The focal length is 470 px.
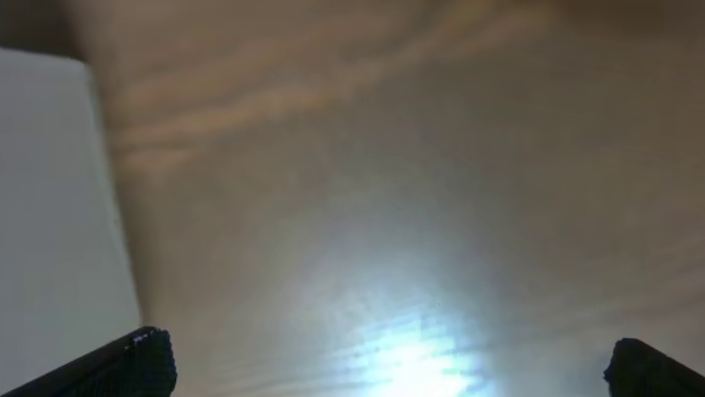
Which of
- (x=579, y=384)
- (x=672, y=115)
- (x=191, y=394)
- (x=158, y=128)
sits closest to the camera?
(x=672, y=115)

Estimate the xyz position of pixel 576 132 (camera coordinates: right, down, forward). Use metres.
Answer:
(0.117, -0.034, 0.234)

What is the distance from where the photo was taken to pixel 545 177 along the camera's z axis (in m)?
0.24

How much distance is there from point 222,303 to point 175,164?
3.54 inches

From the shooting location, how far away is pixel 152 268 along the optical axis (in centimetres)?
30.3

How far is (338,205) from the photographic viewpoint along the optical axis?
0.883ft

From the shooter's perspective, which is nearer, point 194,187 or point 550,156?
point 550,156

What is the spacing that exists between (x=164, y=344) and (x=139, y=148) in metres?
0.22

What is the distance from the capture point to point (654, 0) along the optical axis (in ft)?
0.71

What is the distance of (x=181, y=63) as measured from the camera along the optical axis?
275 millimetres

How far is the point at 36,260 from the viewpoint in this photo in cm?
24.2

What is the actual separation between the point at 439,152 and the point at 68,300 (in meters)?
0.21

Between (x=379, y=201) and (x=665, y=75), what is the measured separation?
161 millimetres

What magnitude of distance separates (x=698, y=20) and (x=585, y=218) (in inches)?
4.36

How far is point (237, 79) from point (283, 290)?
0.13 meters

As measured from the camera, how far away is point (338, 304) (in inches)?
11.00

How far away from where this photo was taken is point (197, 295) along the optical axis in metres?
0.30

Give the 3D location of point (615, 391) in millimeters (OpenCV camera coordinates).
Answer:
(54, 40, 91)

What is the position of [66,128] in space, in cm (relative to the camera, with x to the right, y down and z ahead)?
(-15.8, -3.9, 26.9)

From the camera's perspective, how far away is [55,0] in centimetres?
28.6

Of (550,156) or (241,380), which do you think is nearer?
(550,156)

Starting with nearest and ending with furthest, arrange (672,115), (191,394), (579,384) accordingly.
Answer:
1. (672,115)
2. (579,384)
3. (191,394)

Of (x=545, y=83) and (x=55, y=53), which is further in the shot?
(x=55, y=53)
